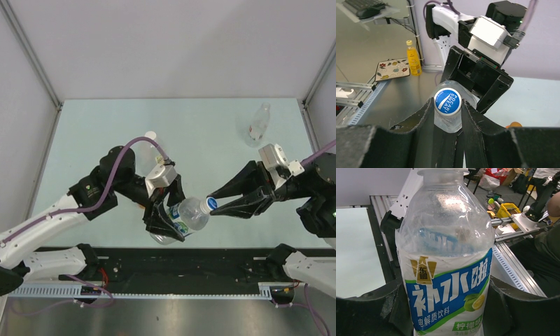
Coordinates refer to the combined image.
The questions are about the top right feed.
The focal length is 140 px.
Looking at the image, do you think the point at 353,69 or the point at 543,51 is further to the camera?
the point at 353,69

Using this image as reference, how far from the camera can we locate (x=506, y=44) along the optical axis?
17.0 cm

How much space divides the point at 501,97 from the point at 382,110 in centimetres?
61.3

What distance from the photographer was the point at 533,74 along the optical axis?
0.874m

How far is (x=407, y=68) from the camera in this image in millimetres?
902

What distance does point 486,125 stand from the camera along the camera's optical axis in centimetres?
7.5

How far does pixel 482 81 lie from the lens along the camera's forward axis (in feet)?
0.779

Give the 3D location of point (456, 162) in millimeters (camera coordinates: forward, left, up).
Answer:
(78, -4, -45)

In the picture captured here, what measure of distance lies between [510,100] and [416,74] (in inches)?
22.34

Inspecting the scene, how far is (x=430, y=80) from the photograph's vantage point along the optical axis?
84.5cm

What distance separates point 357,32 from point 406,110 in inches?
31.24

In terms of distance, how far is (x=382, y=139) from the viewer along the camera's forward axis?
3.2 cm

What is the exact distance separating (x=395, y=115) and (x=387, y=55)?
56.6 centimetres

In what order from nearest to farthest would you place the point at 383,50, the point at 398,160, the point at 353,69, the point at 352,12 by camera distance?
the point at 398,160
the point at 352,12
the point at 383,50
the point at 353,69

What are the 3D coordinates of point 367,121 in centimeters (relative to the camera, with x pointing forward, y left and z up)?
(64.4, 38.9, -17.1)

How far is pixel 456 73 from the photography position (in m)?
0.260
